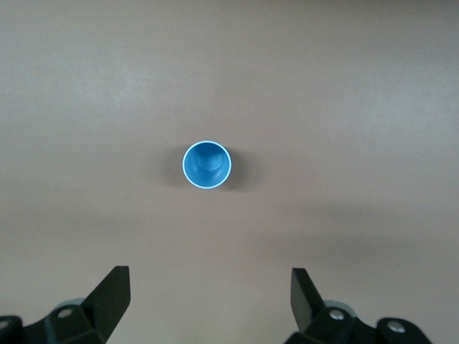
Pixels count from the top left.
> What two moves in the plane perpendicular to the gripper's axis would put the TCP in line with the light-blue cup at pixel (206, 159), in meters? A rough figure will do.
left: 0.04; up: 0.04
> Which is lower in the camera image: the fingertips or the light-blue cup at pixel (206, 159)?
the fingertips
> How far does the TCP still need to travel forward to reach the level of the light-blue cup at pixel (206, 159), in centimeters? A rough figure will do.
40
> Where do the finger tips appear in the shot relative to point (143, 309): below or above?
above
